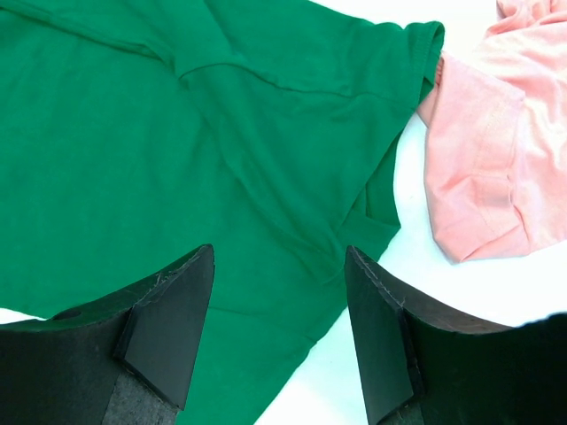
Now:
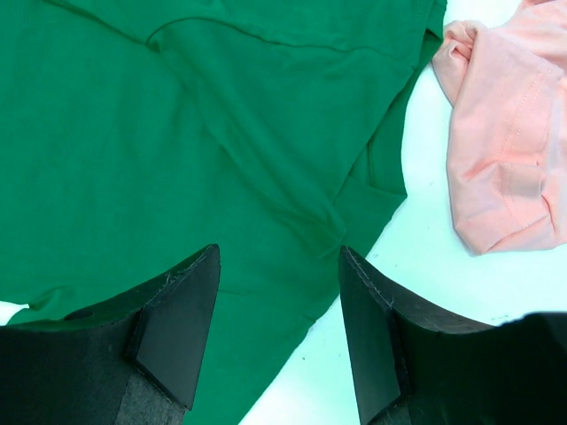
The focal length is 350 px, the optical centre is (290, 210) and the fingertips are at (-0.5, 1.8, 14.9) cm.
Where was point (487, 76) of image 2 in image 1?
[456, 99]
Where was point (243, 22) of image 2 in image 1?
[261, 70]
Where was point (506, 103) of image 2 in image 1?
[475, 122]
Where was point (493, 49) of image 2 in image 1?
[460, 75]
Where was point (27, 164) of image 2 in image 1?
[58, 190]
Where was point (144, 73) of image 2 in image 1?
[171, 109]
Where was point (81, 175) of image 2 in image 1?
[107, 201]
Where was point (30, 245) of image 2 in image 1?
[57, 263]
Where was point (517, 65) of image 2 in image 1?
[483, 88]
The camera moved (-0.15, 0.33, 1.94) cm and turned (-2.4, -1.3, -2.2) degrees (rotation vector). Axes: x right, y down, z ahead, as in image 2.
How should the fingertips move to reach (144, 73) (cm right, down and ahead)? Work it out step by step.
In image 1: (171, 109)
Lens distortion: too large to triangulate
Depth ≈ 24.3 cm
Right of the camera ≈ -10.2 cm
Down from the camera ≈ -9.7 cm
Offset = (right, down, depth) - fingertips = (-10.2, -9.7, 24.3) - (-0.5, 1.8, 14.9) = (-9.7, -11.5, 9.4) cm
Between the fingers? no
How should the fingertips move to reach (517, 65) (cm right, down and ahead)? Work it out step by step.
In image 1: (483, 88)
Lens distortion: small, but the point shifts too little to triangulate reliably
Depth ≈ 27.6 cm
Right of the camera ≈ 18.2 cm
Down from the camera ≈ -11.7 cm
Offset = (right, down, depth) - fingertips = (18.2, -11.7, 27.6) - (-0.5, 1.8, 14.9) = (18.7, -13.5, 12.7) cm
Between the fingers? no
